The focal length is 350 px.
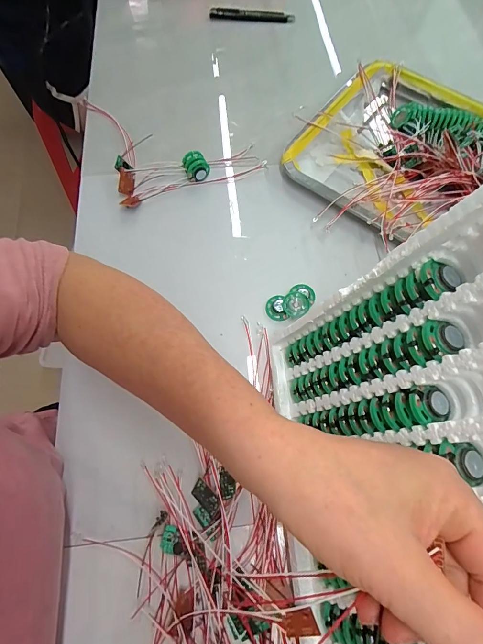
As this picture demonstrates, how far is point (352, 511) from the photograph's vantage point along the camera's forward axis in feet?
0.451

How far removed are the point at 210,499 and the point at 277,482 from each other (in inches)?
6.58

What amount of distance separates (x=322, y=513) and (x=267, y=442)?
3.6 centimetres

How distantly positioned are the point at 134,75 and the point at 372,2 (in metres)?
0.516

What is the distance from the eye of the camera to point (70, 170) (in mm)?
1190

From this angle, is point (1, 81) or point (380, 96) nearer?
point (380, 96)

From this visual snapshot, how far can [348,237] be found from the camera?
1.344 feet

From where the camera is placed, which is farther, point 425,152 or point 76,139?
point 76,139

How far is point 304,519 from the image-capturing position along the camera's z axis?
5.59 inches

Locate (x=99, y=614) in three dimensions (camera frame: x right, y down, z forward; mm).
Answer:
(-112, 229, 271)

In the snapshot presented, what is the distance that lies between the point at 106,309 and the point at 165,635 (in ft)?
0.809

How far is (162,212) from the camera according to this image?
421mm

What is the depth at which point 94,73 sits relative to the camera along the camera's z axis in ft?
2.649

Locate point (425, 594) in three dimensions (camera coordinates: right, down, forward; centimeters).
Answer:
(6.7, 9.9, 12.6)

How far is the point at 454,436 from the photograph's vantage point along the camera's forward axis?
0.180 meters

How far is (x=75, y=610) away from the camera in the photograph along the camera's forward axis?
0.894 feet

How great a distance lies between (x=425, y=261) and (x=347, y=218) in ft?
0.725

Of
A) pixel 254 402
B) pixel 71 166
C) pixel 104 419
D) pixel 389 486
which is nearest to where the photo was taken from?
pixel 389 486

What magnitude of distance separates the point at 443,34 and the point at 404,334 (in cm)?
60.3

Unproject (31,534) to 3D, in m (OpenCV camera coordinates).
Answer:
(-0.124, 0.125, 0.204)

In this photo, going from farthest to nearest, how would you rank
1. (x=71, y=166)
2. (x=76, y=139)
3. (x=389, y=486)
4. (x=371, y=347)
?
(x=71, y=166), (x=76, y=139), (x=371, y=347), (x=389, y=486)

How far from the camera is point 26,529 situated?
0.657ft

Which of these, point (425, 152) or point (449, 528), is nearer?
point (449, 528)
